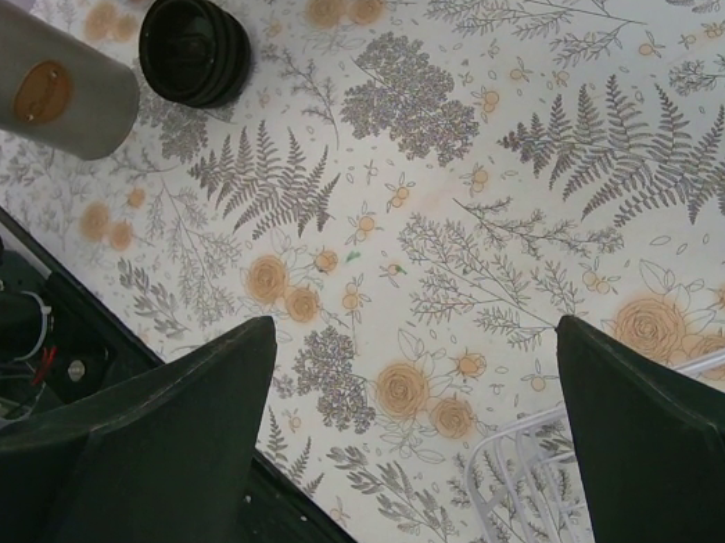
How far off is the brown label from whoever took this picture?
Answer:
17.7 in
How long would the brown label be if I held it up to a ruler?
Answer:
2.1 in
